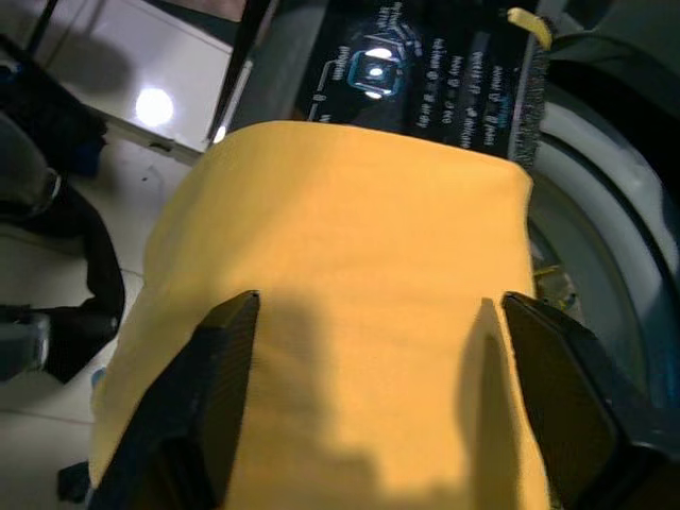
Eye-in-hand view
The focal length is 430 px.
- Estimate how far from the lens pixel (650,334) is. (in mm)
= 389
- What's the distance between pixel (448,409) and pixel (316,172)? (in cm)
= 7.3
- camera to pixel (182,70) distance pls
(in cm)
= 67.1
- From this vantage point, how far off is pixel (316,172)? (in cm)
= 12.3
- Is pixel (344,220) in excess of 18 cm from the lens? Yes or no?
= no
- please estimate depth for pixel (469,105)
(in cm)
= 14.2
